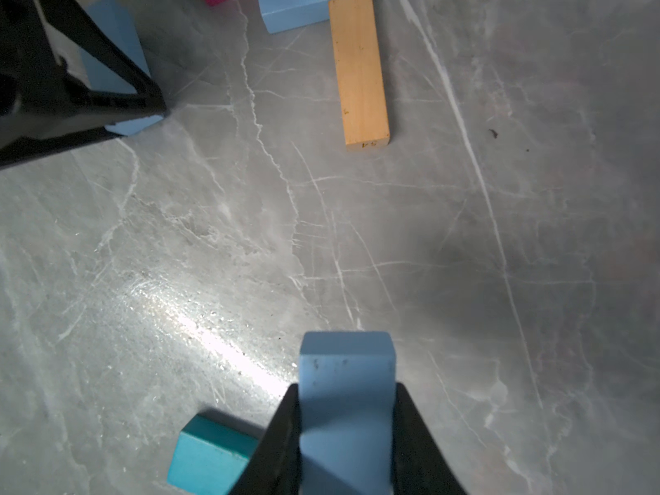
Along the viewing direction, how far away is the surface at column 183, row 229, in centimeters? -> ~17.2 centimeters
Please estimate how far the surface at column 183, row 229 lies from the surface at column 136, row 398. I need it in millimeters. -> ~103 millimeters
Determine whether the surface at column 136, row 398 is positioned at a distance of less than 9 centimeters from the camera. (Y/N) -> N
